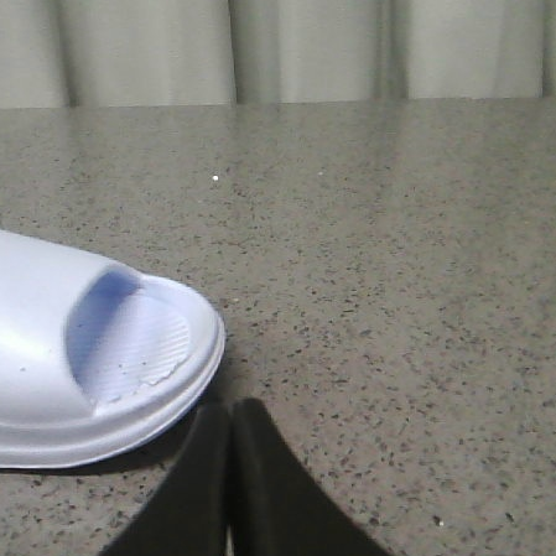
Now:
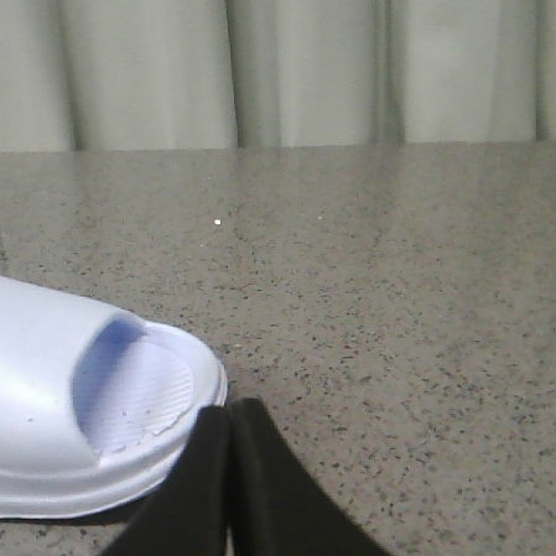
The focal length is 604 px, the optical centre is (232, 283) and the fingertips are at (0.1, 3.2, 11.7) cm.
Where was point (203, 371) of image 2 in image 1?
[201, 324]
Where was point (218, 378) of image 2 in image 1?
[216, 331]
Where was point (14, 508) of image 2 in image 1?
[8, 458]
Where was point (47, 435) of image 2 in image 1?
[41, 385]
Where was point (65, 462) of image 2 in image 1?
[59, 412]
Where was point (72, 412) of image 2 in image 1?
[66, 363]
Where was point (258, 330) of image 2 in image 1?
[257, 284]
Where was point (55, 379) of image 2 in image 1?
[47, 330]
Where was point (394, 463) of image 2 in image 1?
[394, 414]
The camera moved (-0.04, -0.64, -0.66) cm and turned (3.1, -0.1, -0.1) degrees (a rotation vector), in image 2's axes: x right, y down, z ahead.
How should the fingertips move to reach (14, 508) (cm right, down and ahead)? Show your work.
In image 1: (8, 458)
Lens distortion: small, but the shift is too small to rely on once the turn is undone
Depth by eye ≈ 19.3 cm
Right of the camera = (x - centre x) · depth / focal length = (14 - 232) · 19.3 / 604 = -7.0 cm
Down from the camera = (y - centre y) · depth / focal length = (508 - 283) · 19.3 / 604 = 7.2 cm
From the fingertips = (right, down, depth) - fingertips = (-7.0, 7.2, 19.3) - (0.1, 3.2, 11.7) = (-7.1, 4.0, 7.6) cm
Is that point where the fingertips would close? no
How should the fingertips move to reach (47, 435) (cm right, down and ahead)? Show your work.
In image 1: (41, 385)
Lens distortion: small
With the camera's turn undone = (41, 385) rotated by (-3.1, 0.1, 0.1) degrees = (40, 419)
Parallax in y = 419 - 435 = -16 px
Pixels from centre = 419 - 283 = 136 px
Depth = (focal length · move down - pixels from centre · move ahead) / parallax = (604 · (-0.64) - 136 · (-0.66)) / (-16) = (-386.56 - (-89.76)) / (-16) = -296.8 / (-16) = 18.6 cm
Right of the camera = (x - centre x) · depth / focal length = (47 - 232) · 18.6 / 604 = -5.7 cm
Down from the camera = (y - centre y) · depth / focal length = (435 - 283) · 18.6 / 604 = 4.7 cm
From the fingertips = (right, down, depth) - fingertips = (-5.7, 4.7, 18.6) - (0.1, 3.2, 11.7) = (-5.8, 1.5, 6.9) cm
Is that point where the fingertips would close? no
